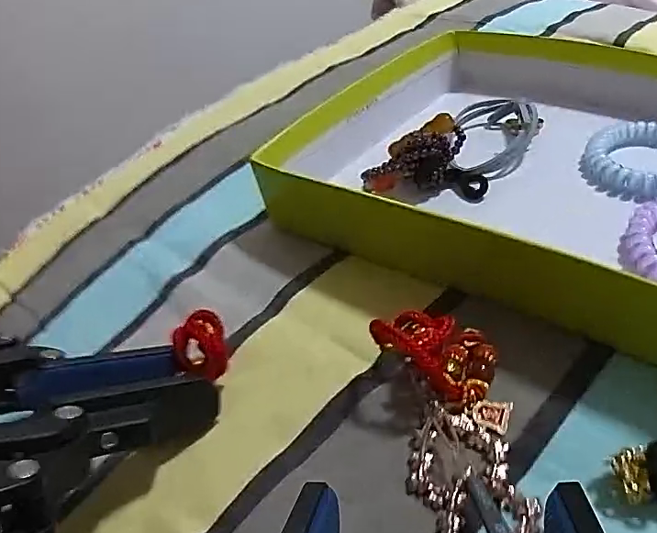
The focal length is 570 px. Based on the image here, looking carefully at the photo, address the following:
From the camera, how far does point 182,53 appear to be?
48.30 inches

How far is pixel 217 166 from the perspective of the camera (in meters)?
0.298

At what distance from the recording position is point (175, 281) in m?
0.230

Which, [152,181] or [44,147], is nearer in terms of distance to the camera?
[152,181]

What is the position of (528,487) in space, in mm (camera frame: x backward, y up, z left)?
(-122, -53, -47)

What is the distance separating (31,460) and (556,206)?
0.186 metres

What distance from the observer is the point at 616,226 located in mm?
179

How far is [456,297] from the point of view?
177 mm

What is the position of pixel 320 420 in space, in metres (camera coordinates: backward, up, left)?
(-0.157, -0.044, 0.003)

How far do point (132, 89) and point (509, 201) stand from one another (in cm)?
119.8

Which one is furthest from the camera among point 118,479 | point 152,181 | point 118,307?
point 152,181

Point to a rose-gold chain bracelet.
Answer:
(478, 522)

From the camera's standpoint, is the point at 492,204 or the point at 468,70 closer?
the point at 492,204

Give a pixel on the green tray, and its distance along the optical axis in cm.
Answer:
(625, 328), 13.4 cm

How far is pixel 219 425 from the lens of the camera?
6.59 inches

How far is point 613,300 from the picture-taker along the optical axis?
13.1 cm

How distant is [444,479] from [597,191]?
12.9cm

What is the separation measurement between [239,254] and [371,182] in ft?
0.199

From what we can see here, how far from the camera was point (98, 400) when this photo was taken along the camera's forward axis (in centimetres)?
14.4
